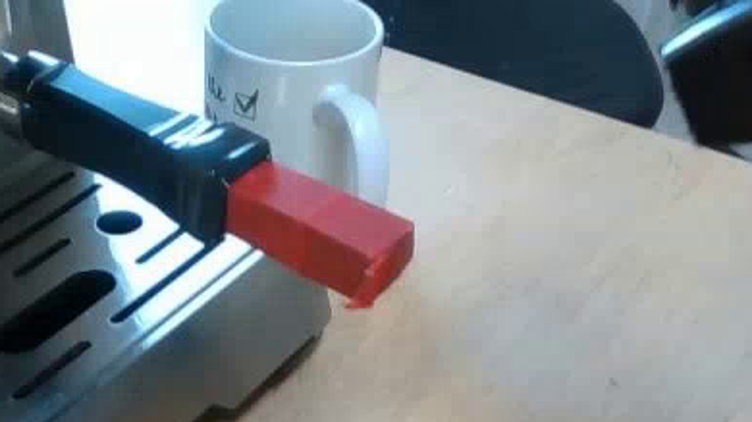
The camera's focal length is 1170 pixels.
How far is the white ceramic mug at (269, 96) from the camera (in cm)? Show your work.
Actual span ≈ 7.5 cm
Edges: (207, 96), (375, 96)
Span in the image = 375 − 207 = 168 px
Distance = focal length × actual span / span in the image = 1170 × 7.5 / 168 = 52.2 cm
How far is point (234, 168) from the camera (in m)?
0.299
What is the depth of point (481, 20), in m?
1.155
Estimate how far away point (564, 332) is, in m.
0.508
